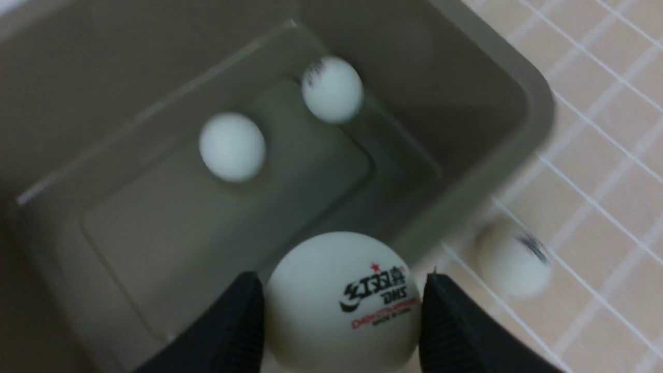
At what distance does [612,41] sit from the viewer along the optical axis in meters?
0.375

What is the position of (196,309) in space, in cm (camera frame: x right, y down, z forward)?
(-8.3, 7.1, 28.3)

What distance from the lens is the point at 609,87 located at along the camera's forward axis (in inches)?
14.13

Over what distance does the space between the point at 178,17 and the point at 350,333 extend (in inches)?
10.18

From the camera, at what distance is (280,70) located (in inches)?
13.72

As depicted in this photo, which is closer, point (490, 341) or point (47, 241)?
point (490, 341)

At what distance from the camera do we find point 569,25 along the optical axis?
37.8cm

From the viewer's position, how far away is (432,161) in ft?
1.071

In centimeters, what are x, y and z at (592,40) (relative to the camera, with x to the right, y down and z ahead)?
(20.6, -12.1, 37.4)

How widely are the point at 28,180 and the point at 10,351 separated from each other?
11.9 cm

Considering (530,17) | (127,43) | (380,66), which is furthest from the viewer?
(530,17)

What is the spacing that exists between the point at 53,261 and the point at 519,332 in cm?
29.0

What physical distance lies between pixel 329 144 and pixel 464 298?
0.236 metres

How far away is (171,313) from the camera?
282 millimetres

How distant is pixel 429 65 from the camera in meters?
0.286

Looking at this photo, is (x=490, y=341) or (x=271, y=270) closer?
(x=490, y=341)

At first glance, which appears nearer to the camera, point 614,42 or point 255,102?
point 255,102

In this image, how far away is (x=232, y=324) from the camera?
89mm

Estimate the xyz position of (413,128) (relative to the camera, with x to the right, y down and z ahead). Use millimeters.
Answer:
(56, -45, 330)

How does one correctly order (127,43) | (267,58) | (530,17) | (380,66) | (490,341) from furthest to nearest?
(530,17), (267,58), (380,66), (127,43), (490,341)

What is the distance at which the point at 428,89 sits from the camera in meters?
0.299

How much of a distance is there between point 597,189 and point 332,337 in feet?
0.958

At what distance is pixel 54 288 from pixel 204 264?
8.9 centimetres
